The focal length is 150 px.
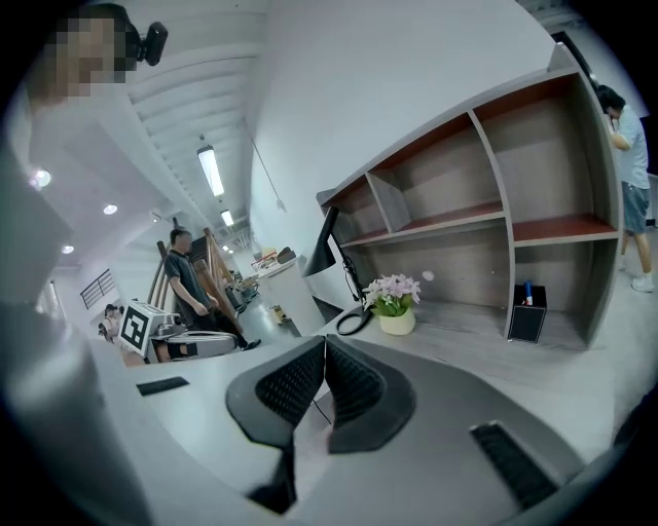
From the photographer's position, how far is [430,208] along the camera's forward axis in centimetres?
44.4

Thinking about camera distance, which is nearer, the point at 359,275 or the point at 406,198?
the point at 406,198

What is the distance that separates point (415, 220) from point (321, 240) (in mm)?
365

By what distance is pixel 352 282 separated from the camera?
0.711m

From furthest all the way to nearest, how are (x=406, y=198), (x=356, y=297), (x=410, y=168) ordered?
(x=356, y=297) > (x=406, y=198) > (x=410, y=168)

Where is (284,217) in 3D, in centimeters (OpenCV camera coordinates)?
(-51.2, -52.6, 168.3)

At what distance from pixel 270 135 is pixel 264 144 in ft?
0.731

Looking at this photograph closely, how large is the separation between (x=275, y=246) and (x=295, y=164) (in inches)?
73.62

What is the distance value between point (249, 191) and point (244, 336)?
2.529 m

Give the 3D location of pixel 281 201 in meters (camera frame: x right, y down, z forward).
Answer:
(-0.518, -0.663, 1.561)

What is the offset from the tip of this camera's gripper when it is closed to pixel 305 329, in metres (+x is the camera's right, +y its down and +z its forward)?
(-0.232, 0.612, 1.386)

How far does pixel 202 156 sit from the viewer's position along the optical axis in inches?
49.19

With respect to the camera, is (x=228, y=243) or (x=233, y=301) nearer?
(x=233, y=301)

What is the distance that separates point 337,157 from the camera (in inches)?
26.51

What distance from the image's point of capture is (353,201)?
70.2 cm

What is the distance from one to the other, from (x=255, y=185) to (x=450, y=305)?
2615 millimetres

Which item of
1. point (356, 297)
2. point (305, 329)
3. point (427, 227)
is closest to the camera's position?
point (427, 227)

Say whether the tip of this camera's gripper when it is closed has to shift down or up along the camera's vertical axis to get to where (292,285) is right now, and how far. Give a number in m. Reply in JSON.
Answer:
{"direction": "down", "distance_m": 0.148}

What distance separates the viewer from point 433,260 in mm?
522

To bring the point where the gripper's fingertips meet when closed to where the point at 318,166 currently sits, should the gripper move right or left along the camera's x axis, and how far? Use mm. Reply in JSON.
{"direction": "left", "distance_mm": 60}

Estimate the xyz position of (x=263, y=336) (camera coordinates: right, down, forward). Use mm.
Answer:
(-885, 983, 1890)

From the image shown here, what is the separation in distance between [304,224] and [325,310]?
3.620 feet

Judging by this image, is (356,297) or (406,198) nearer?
(406,198)

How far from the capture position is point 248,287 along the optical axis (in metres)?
3.654

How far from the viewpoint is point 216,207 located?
10.558 ft

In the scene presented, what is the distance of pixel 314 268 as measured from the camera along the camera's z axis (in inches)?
23.02

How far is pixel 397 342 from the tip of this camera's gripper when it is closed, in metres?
0.492
